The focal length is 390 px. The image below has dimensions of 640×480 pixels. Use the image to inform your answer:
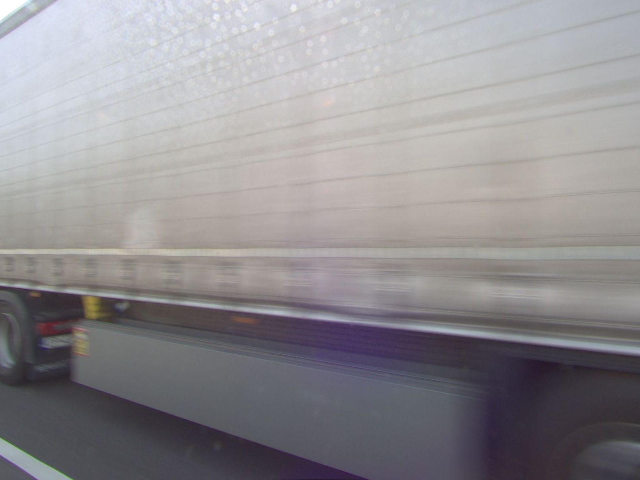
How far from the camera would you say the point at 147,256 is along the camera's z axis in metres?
3.01

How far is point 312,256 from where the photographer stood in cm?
211

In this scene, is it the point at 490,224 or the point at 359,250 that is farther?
the point at 359,250

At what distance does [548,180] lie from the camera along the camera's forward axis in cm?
161

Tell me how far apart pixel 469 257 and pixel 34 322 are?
4.41m

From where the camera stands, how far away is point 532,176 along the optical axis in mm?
1655

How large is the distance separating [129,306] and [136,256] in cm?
120

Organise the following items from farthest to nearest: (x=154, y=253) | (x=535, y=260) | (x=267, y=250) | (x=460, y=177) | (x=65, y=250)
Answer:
(x=65, y=250), (x=154, y=253), (x=267, y=250), (x=460, y=177), (x=535, y=260)

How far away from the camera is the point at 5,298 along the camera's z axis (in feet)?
14.4

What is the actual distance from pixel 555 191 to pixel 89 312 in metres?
4.69

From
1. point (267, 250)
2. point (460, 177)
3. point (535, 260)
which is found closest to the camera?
point (535, 260)

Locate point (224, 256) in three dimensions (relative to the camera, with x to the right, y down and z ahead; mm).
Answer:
(-602, 100, 2481)

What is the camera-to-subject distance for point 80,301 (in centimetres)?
464

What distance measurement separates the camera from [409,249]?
1.82 meters

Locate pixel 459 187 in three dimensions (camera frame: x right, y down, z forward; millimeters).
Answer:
(634, -229, 1790)

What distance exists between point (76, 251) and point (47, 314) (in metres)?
1.11

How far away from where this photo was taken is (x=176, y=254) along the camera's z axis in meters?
2.71

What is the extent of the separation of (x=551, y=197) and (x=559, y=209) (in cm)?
6

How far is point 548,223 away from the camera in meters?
1.62

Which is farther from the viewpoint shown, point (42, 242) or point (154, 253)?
point (42, 242)

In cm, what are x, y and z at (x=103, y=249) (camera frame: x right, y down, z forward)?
(-183, 8, 332)

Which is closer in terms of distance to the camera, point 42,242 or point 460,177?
point 460,177

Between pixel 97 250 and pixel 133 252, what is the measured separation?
1.61 feet
